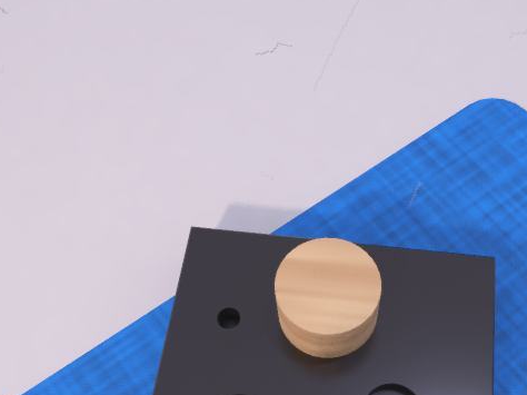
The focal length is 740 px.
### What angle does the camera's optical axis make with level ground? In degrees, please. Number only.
57

